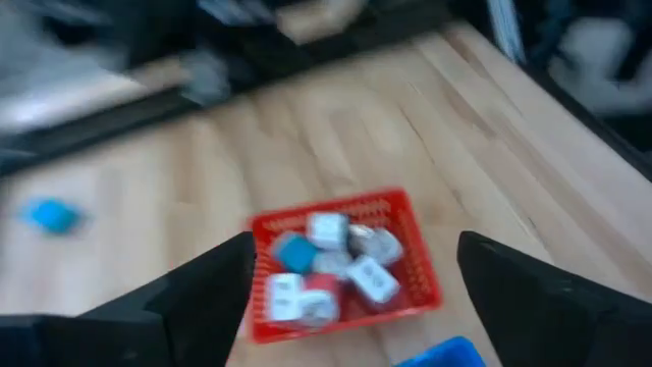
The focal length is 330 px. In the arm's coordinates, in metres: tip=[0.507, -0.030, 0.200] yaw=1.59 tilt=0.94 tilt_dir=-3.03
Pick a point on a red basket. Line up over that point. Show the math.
Red basket: pixel (377, 209)
Going straight down, the gripper lands at: (373, 343)
Offset right in the image: about 0.013 m
Offset up in the image: about 0.109 m
Image right, in the arm's axes = (cos(yaw), sin(yaw)) = (cos(1.59), sin(1.59)) = (-0.019, 1.000)
Image up, in the arm's axes = (-sin(yaw), cos(yaw)) = (-1.000, -0.019)
Move = offset right * image right + offset up * image up = 0.013 * (-0.019, 1.000) + 0.109 * (-1.000, -0.019) = (-0.109, 0.011) m
Target = tip + move = (0.507, -0.030) + (-0.109, 0.011) = (0.398, -0.019) m
Distance to move = sqrt((-0.109)^2 + 0.011^2) = 0.110 m
Lined up before the move (within 0.02 m)? 0.110 >= 0.02, so no
